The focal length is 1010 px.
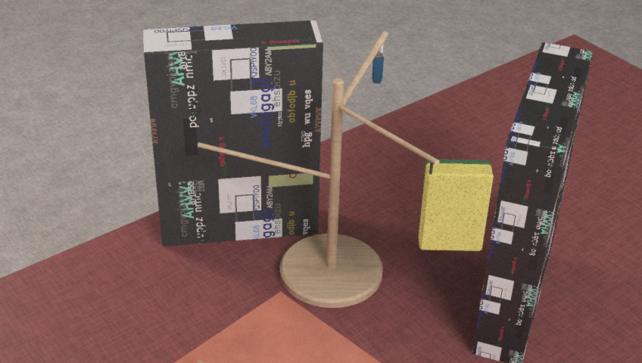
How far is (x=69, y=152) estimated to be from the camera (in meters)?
2.833

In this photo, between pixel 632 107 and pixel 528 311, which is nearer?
pixel 528 311

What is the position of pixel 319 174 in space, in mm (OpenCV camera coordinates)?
(-1, -8, 1174)

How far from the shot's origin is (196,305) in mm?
1219

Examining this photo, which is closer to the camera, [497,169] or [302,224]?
[302,224]

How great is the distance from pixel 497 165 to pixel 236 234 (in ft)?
1.324

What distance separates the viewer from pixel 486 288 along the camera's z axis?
1.102 meters

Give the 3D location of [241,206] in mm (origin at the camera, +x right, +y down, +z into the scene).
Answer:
(-101, 32, 1284)

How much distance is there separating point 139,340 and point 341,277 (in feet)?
0.837

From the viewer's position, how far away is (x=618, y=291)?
49.46 inches

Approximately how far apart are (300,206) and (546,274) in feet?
1.059

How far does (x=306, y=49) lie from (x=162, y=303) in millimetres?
351

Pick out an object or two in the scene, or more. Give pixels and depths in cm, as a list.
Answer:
- plug (378, 68): 118.5 cm
- box (241, 112): 119.8 cm
- sponge (455, 205): 100.0 cm

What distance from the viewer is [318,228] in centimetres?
134.1

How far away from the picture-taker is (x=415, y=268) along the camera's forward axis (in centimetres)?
128.1

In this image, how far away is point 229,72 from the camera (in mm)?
1163

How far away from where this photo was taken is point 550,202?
1.009 m
